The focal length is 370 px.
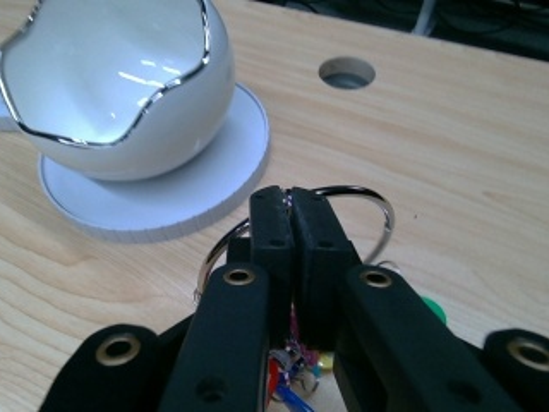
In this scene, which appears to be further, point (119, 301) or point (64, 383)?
point (119, 301)

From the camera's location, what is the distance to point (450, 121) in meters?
0.29

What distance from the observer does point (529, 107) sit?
30.1cm

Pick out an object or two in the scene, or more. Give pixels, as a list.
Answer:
- metal key ring (359,199)

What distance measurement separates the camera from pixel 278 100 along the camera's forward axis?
31.3cm

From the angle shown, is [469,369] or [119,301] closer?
[469,369]

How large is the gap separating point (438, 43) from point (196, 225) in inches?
11.37

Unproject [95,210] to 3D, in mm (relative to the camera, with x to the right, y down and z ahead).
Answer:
(-115, 3, 232)

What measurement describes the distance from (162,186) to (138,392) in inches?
7.94

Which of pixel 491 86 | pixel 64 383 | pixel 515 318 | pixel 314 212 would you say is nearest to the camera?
pixel 64 383

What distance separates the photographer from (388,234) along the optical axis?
227mm

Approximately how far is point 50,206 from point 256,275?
0.23m

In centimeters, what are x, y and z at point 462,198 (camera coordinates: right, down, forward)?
(12.2, -0.5, 25.0)

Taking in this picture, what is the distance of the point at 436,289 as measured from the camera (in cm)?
21.3

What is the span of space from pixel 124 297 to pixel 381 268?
0.579 feet

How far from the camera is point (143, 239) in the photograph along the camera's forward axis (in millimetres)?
228

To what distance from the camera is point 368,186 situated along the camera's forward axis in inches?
10.08

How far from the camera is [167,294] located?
0.21 meters
